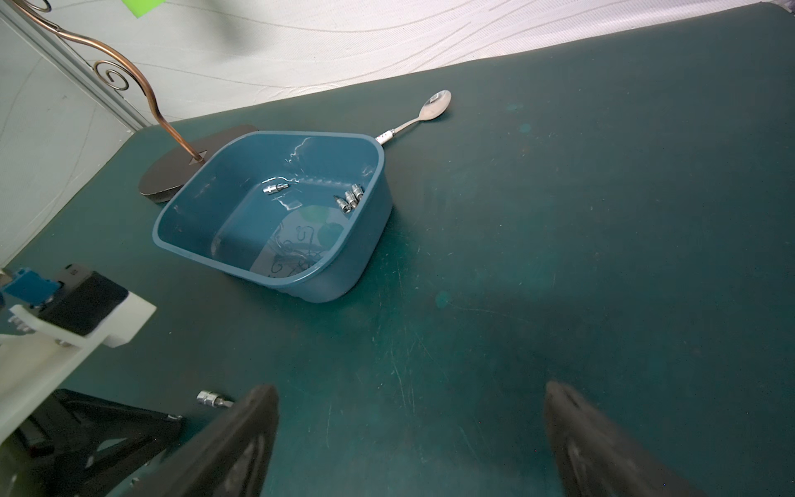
Prompt: how far left right up down to get on the metal spoon
(A) left: 4.2 centimetres and down: 7.6 centimetres
(B) right: 4.2 centimetres and down: 7.6 centimetres
(C) left: 4.2 centimetres and up: 7.6 centimetres
(D) right: 4.2 centimetres and up: 7.6 centimetres
Response: (D) right: 4.2 centimetres and up: 7.6 centimetres

Prompt: Relative to the TCP, is the shallow blue plastic storage box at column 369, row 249 off to the right?
(A) Yes
(B) No
Response: (B) No

Prompt: Compute the distance along the gripper's forward axis from the finger tips to the metal spoon.
(A) 36.9 centimetres
(B) 16.8 centimetres
Response: (A) 36.9 centimetres

